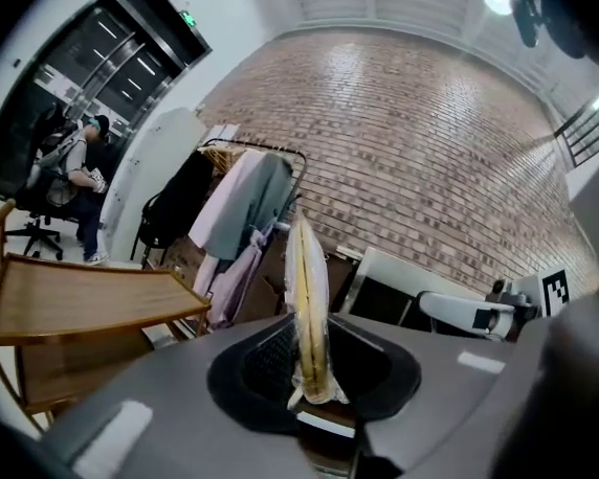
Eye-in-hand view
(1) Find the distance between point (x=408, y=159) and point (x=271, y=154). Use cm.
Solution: Around 94.0 centimetres, point to point.
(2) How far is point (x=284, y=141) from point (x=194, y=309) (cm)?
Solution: Estimated: 130.7 centimetres.
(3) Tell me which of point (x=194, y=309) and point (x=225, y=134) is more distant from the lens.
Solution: Point (x=225, y=134) is further.
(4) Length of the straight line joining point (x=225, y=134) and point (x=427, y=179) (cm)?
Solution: They're about 191.6 centimetres apart.
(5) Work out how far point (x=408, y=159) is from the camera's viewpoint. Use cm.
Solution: Roughly 90.2 centimetres.
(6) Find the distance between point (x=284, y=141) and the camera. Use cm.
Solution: Estimated at 119.9 centimetres.
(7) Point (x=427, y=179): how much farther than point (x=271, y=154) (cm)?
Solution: Around 17.3 centimetres, I think.
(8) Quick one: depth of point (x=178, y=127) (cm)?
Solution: It's about 127.6 centimetres away.
